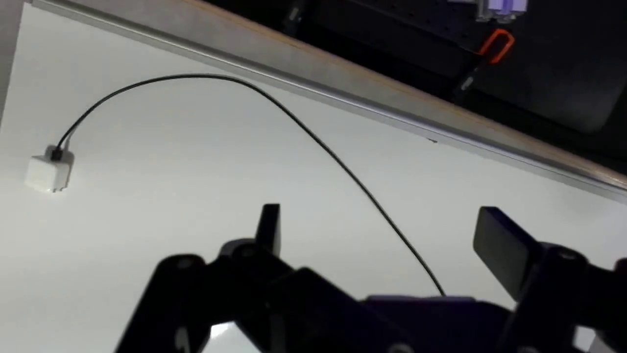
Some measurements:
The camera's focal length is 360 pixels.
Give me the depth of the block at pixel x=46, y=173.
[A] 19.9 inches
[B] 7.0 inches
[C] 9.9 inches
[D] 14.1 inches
[A] 19.9 inches
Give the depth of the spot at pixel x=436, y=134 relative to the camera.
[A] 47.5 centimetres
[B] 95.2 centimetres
[A] 47.5 centimetres
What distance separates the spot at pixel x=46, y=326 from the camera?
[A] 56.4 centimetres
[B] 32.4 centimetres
[A] 56.4 centimetres
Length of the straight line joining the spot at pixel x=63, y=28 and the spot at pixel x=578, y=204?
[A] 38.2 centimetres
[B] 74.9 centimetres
[B] 74.9 centimetres
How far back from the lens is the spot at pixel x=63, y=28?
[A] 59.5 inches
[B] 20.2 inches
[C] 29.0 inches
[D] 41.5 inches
[B] 20.2 inches
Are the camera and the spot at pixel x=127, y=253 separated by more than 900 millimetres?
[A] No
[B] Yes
[A] No
